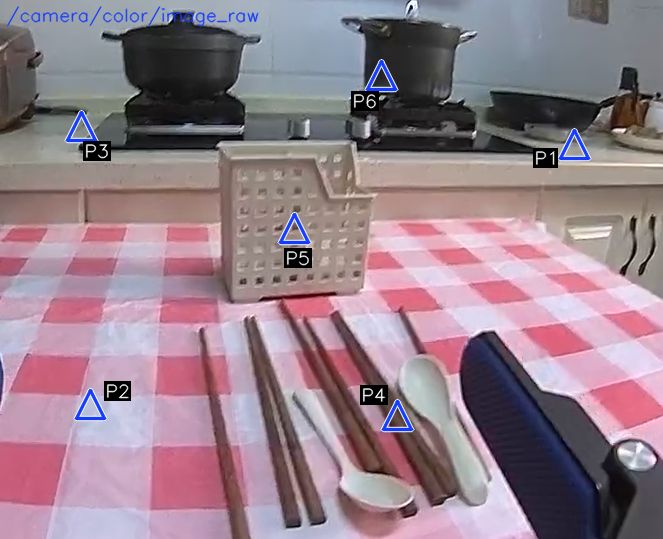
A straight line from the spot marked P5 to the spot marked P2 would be 26.1 cm long.
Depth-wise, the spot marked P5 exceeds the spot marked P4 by 14.9 cm.
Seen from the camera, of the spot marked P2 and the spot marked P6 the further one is the spot marked P6.
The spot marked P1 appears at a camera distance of 111.5 cm.
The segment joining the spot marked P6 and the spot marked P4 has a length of 80.9 cm.
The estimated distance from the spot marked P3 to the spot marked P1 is 103.1 cm.
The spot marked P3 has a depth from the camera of 98.2 cm.
